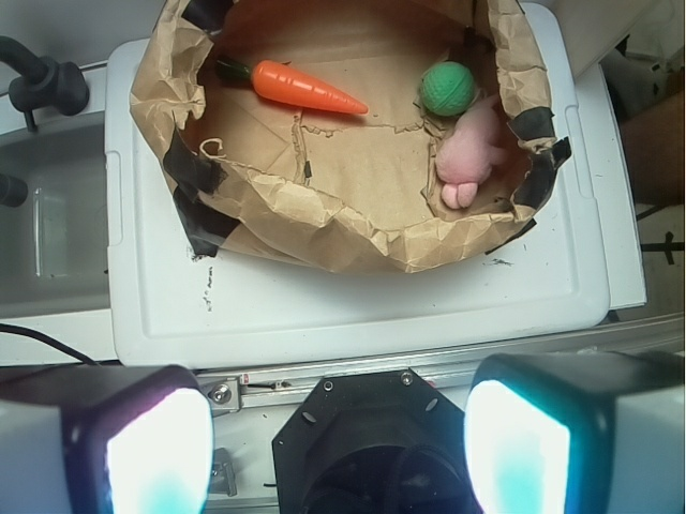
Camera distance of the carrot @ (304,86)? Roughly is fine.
11 inches.
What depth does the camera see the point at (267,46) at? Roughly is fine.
12 inches.
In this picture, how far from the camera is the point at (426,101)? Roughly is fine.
11 inches.
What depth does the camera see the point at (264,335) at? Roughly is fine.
11 inches.
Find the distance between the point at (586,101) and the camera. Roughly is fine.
12 inches.
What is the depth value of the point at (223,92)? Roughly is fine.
12 inches.
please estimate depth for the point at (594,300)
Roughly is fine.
11 inches.
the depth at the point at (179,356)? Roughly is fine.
11 inches.
